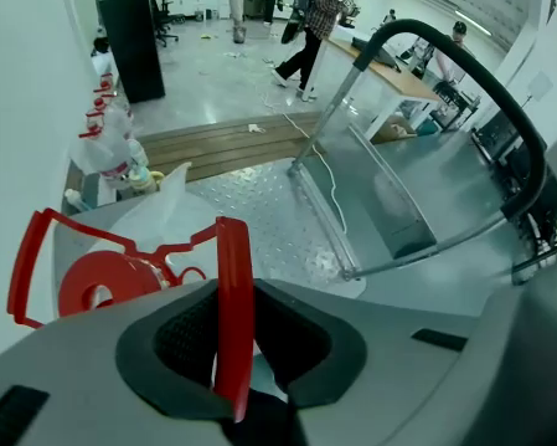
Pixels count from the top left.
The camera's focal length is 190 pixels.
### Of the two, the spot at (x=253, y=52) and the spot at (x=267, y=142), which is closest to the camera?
spot at (x=267, y=142)

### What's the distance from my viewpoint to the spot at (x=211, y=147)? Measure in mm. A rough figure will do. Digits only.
1194

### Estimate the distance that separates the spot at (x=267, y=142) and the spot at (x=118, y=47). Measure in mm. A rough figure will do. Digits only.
1574

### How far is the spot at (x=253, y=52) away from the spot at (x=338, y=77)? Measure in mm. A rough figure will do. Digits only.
1539

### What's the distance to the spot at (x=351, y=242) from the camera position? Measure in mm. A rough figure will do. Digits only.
923

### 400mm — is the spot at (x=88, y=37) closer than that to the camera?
no

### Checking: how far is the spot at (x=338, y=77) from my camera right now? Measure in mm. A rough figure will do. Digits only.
2050

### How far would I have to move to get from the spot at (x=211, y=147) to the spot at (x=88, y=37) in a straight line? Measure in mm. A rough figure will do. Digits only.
2130

